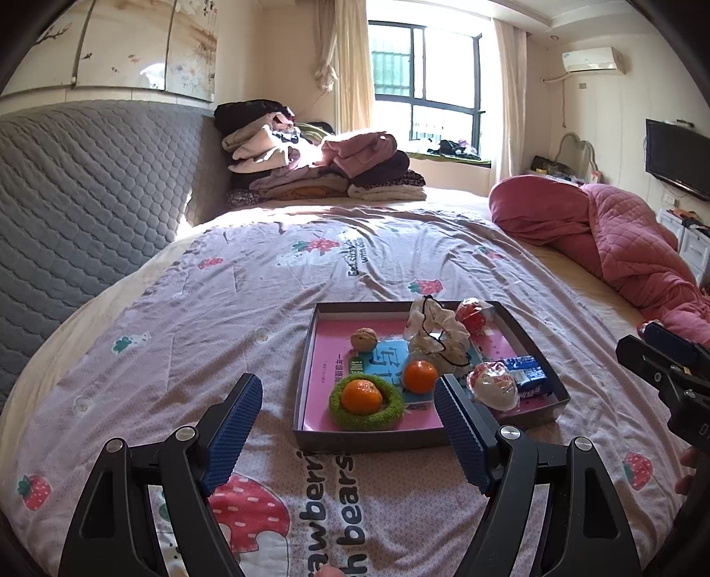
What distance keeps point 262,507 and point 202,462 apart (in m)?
0.17

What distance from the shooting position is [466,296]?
0.48 m

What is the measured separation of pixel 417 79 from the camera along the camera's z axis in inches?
98.39

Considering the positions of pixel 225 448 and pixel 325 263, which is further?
pixel 325 263

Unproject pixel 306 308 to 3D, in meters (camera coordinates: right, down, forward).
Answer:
(-0.071, 0.006, 0.437)

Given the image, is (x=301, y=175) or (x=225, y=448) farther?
(x=301, y=175)

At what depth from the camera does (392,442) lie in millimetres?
221

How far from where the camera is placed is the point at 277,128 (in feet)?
3.78

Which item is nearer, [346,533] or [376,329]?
[346,533]

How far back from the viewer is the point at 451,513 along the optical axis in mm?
167

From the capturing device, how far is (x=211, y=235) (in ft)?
2.43

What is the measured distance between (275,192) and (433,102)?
9.312 ft

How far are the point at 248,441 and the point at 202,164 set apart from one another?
3.909 feet

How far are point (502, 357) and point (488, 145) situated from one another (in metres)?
3.33

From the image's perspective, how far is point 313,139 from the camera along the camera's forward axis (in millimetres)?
1474

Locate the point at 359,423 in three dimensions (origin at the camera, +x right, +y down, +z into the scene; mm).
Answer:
(8, 109, 235)

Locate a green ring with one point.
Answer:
(339, 412)

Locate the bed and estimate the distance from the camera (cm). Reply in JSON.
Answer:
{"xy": [177, 333], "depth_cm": 36.7}

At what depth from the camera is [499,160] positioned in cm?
230.8
